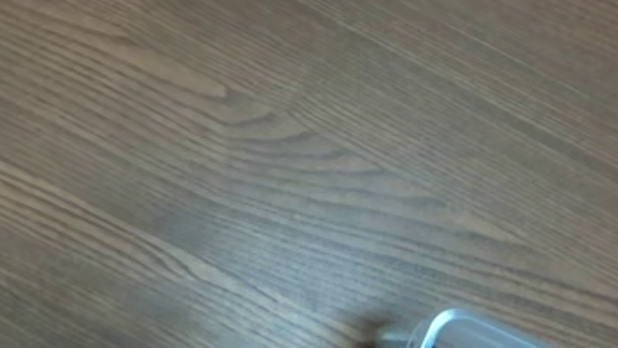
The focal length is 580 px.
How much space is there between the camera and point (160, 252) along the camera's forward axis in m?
0.40

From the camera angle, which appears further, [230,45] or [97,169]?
[230,45]

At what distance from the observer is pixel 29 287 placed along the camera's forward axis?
37.3 centimetres

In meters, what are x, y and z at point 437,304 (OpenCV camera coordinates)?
(0.096, 0.098, 0.441)

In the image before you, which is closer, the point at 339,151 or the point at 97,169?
the point at 97,169

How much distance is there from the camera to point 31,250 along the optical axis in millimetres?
378

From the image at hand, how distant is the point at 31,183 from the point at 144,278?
0.10m

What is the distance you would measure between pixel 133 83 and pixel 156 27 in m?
0.05

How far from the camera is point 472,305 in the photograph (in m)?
0.45

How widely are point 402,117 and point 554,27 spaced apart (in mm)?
161

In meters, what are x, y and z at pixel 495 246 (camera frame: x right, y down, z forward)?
(0.143, 0.057, 0.463)

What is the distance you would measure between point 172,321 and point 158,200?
3.42 inches

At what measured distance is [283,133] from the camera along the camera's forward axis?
441 millimetres

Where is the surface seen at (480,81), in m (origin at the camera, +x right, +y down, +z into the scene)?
(0.136, -0.072, 0.491)

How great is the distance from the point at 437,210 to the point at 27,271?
0.994 ft

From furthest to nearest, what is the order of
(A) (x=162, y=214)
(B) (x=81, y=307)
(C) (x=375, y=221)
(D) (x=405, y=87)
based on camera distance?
1. (D) (x=405, y=87)
2. (C) (x=375, y=221)
3. (A) (x=162, y=214)
4. (B) (x=81, y=307)

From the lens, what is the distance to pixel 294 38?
460mm

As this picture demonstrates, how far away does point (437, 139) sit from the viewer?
471mm

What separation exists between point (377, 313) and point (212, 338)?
12.2 cm

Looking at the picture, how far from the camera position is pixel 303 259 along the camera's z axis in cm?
42.3

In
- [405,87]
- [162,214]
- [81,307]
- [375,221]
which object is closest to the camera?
[81,307]

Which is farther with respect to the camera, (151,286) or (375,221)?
(375,221)

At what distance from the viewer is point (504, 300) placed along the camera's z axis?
455mm
